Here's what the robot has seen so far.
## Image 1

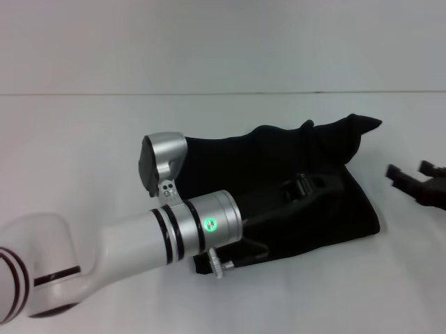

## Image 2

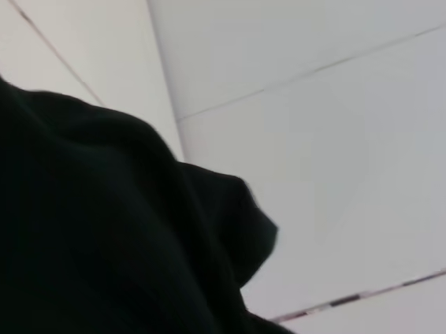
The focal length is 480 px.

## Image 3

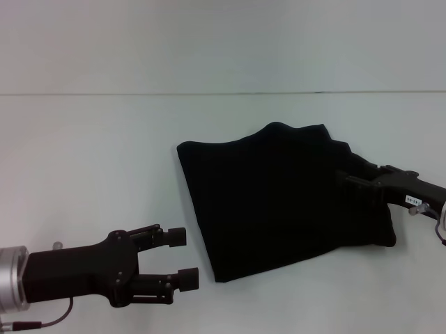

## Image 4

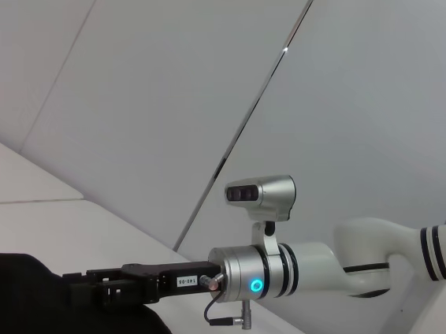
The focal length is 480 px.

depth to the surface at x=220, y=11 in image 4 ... 86cm
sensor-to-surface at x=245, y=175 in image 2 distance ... 75cm
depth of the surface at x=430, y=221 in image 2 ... 66cm
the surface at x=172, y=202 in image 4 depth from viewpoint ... 88cm
